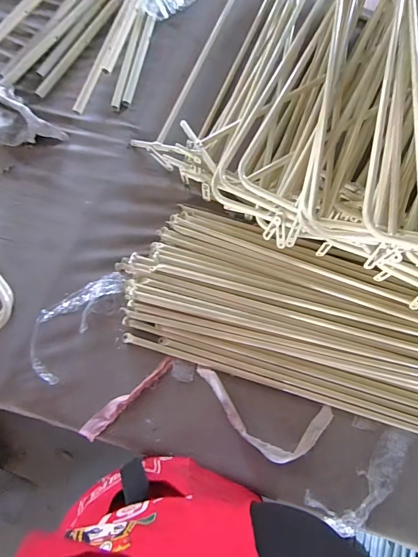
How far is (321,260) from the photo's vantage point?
2.444 ft

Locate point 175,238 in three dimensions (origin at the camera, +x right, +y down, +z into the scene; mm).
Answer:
(-66, -82, 773)

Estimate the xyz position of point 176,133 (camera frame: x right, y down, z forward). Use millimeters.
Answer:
(-70, -321, 833)

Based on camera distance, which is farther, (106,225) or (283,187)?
(106,225)

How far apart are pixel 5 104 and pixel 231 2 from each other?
2.028 feet

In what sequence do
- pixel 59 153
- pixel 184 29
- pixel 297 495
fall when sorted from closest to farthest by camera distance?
pixel 297 495, pixel 59 153, pixel 184 29

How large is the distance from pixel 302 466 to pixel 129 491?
35.5cm

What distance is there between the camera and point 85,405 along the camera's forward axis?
2.285 ft

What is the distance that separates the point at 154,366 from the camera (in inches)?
28.46

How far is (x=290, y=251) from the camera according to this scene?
2.507 ft

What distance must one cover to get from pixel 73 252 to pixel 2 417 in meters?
0.916

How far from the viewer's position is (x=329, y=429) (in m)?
0.689

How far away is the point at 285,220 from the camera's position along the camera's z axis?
0.655 m

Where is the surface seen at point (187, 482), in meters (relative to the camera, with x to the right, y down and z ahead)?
(-0.028, 0.277, 0.499)

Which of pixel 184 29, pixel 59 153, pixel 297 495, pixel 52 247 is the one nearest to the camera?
pixel 297 495

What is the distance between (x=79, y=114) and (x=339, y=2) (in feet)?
1.968

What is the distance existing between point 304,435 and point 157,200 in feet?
1.860

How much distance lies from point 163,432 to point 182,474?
0.183 metres

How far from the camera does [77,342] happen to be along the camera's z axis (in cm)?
72.8

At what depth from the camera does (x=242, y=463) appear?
26.40 inches

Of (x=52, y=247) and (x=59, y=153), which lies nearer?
(x=52, y=247)

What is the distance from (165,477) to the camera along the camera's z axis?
494mm
